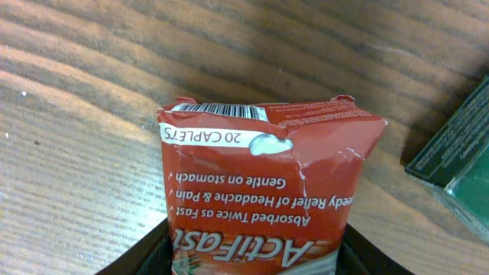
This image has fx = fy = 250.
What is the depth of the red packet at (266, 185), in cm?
7.4
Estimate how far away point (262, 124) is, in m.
0.074
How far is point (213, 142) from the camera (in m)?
0.072
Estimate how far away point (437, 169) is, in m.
0.098
